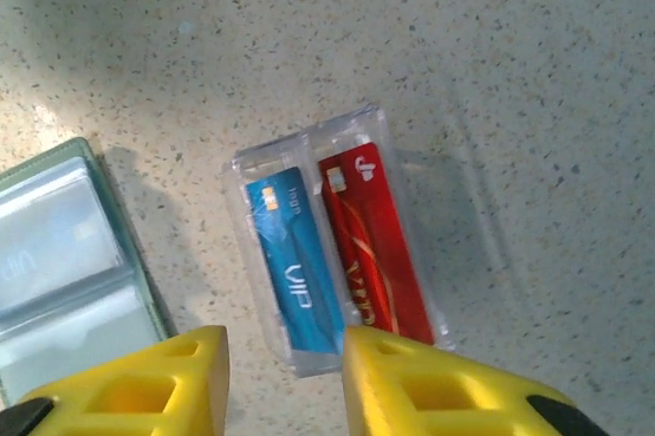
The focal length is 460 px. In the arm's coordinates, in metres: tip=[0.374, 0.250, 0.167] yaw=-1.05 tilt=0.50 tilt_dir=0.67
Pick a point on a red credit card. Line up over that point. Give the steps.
Red credit card: at (360, 201)
Spot straight below the gripper: (304, 263)
Gap right in the picture ≈ 0.024 m
Gap up in the picture ≈ 0.028 m
Picture right, in the arm's axes = (cos(yaw), sin(yaw)) = (cos(-1.05), sin(-1.05)) = (0.498, -0.867)
Picture up, in the arm's axes = (-sin(yaw), cos(yaw)) = (0.867, 0.498)
Move = gap right × picture right + gap up × picture up = 0.024 × (0.498, -0.867) + 0.028 × (0.867, 0.498) = (0.036, -0.007) m
Target = tip + move = (0.374, 0.250) + (0.036, -0.007) = (0.410, 0.243) m
Length of the move = √(0.036² + (-0.007)²) = 0.037 m
Lined up already (within 0.02 m)? 0.037 ≥ 0.02, so no
